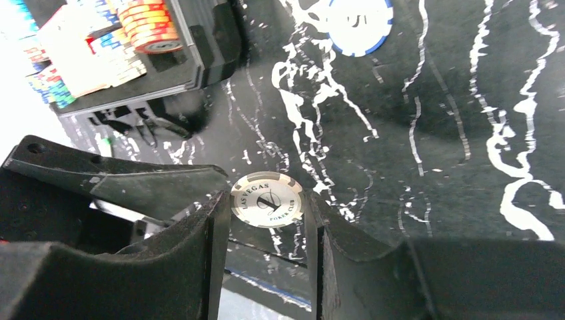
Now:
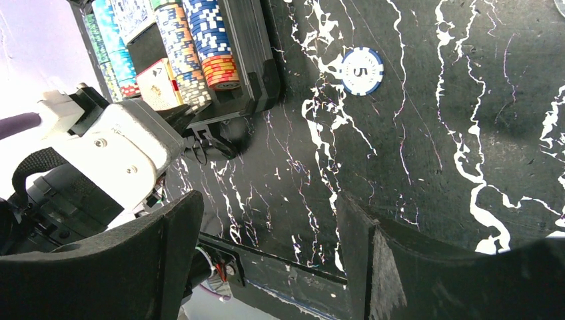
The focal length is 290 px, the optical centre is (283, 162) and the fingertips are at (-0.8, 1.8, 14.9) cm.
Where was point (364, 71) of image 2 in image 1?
[362, 20]
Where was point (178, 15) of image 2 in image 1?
out of view
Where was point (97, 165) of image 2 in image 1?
out of view
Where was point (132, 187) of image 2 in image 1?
out of view
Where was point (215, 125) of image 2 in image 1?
[157, 100]
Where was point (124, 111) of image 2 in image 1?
out of view
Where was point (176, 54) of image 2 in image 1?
[81, 0]
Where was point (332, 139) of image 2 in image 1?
[316, 115]
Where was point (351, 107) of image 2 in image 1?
[342, 73]
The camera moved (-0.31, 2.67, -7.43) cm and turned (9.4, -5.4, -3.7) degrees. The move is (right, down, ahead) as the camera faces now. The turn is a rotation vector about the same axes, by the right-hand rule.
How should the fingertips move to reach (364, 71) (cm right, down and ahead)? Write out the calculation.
In image 1: (362, 20)
Lens distortion: small
With the camera's turn undone = (362, 20) rotated by (-9.4, 5.4, 3.7) degrees = (394, 78)
Parallax in x = 394 − 364 = 30 px
Pixels from centre = 394 − 283 = 111 px
Depth = (focal length × move right − pixels from centre × move ahead) / parallax = (290 × (-0.31) − 111 × (-7.43)) / 30 = (-89.9 − (-824.73)) / 30 = 734.83 / 30 = 24.5 cm
Right of the camera = (x − centre x) × depth / focal length = (364 − 283) × 24.5 / 290 = 6.8 cm
Down from the camera = (y − centre y) × depth / focal length = (71 − 162) × 24.5 / 290 = -7.7 cm
Offset = (right, down, depth) − fingertips = (6.8, -7.7, 24.5) − (-0.8, 1.8, 14.9) = (7.6, -9.5, 9.6) cm
Would closing now pinch that exact spot? no
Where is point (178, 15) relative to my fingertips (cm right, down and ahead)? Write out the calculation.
In image 1: out of view, so can't triangulate
Depth by eye ≈ 29.1 cm
Right of the camera ≈ -10.6 cm
Down from the camera ≈ -14.9 cm
Offset = (right, down, depth) − fingertips = (-10.6, -14.9, 29.1) − (-0.8, 1.8, 14.9) = (-9.8, -16.7, 14.2) cm
Would closing now pinch that exact spot? no
